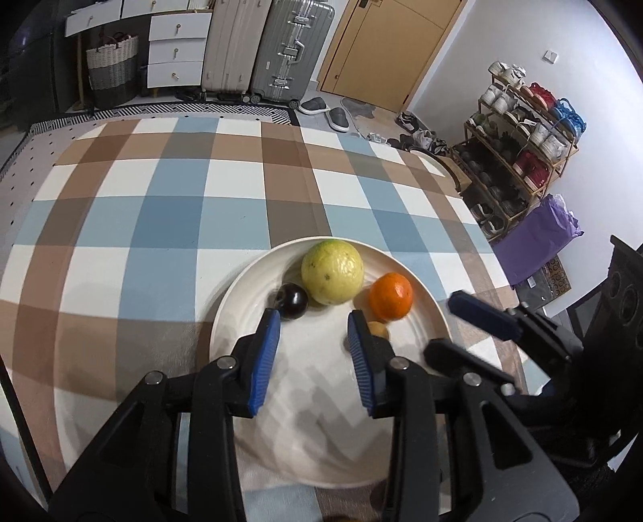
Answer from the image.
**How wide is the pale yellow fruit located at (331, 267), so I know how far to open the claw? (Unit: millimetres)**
~47 millimetres

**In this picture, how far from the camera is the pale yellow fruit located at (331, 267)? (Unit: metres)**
~0.175 metres

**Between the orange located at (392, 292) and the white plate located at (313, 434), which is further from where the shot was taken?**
the orange

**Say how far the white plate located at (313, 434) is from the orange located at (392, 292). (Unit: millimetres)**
~129 millimetres

